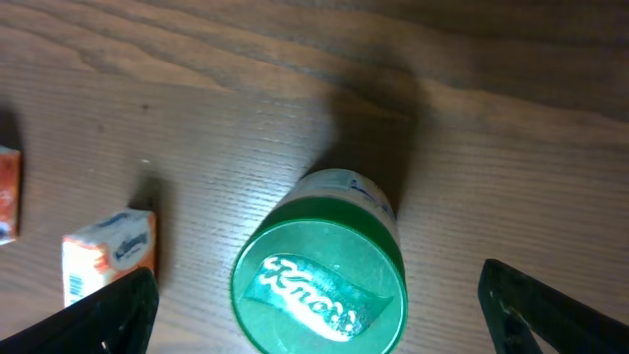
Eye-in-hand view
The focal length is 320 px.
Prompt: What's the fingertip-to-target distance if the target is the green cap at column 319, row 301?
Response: Roughly 2 centimetres

